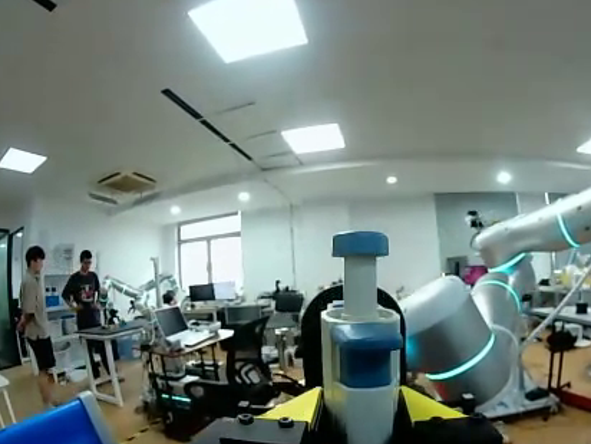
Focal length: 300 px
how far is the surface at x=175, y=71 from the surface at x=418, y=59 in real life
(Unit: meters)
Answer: About 1.75 m.
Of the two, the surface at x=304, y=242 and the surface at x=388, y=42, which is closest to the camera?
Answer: The surface at x=388, y=42.
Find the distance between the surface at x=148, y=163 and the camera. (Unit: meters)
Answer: About 3.41 m.
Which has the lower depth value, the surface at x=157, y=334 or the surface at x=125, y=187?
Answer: The surface at x=157, y=334.
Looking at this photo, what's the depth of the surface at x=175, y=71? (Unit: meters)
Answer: About 1.93 m.
